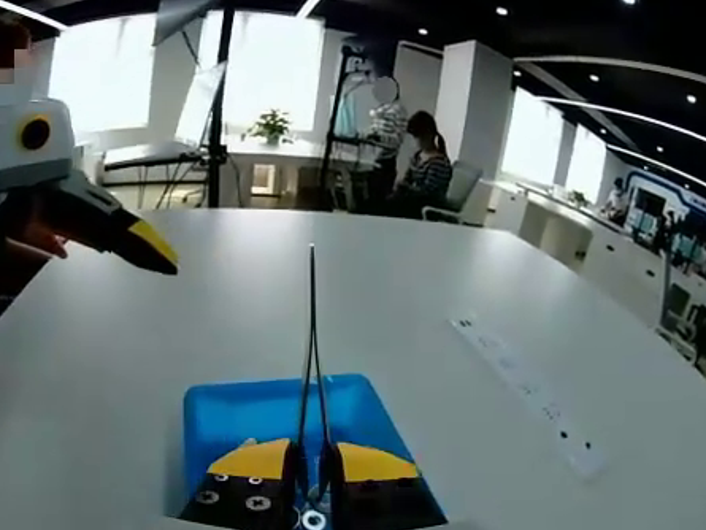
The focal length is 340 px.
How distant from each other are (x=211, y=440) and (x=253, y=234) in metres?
0.454

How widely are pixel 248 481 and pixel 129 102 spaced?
4.696 m

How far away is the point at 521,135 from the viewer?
445.0cm

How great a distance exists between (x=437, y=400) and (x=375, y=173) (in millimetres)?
2259

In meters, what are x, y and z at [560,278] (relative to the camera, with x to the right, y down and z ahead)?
(0.512, 0.022, 0.709)

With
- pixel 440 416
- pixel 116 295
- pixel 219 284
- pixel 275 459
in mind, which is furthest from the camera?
pixel 219 284

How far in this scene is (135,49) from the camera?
9.691 feet

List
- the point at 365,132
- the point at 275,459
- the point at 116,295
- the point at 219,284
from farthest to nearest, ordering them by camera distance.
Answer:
the point at 365,132, the point at 219,284, the point at 116,295, the point at 275,459

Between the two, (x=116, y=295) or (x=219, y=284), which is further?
(x=219, y=284)

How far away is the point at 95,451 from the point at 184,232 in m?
0.460

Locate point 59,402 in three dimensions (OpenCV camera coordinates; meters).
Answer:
(-0.233, 0.106, 0.174)

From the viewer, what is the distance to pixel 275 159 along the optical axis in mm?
2189

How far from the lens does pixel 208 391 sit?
179mm

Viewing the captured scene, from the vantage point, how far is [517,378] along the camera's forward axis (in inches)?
12.94

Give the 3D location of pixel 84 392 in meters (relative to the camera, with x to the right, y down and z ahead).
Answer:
(-0.217, 0.101, 0.194)

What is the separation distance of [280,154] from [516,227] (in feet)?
6.997

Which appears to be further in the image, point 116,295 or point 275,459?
point 116,295

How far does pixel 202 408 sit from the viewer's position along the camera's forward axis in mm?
175

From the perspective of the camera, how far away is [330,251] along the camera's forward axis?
575 mm

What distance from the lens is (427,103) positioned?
428.6 cm

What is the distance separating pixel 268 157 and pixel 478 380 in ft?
7.092

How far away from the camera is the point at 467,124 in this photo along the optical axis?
3747mm

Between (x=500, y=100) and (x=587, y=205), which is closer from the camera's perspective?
(x=500, y=100)
